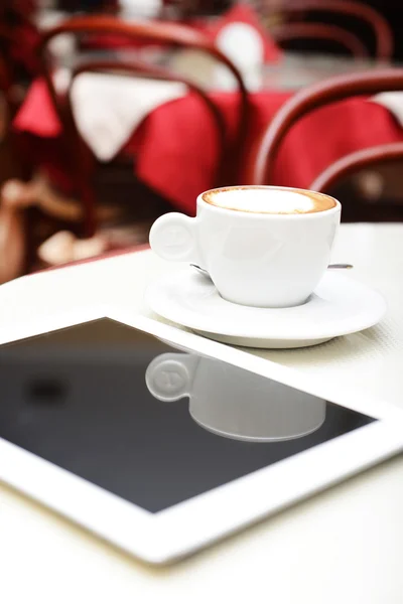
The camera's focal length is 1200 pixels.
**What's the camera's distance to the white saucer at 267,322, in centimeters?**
72.8 cm

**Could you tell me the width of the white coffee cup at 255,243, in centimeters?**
7.5 cm

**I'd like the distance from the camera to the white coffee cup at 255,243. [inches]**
29.1 in

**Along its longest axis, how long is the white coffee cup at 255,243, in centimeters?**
11.4 cm

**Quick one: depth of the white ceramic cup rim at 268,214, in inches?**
28.9 in

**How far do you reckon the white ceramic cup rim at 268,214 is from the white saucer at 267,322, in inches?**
2.6 in

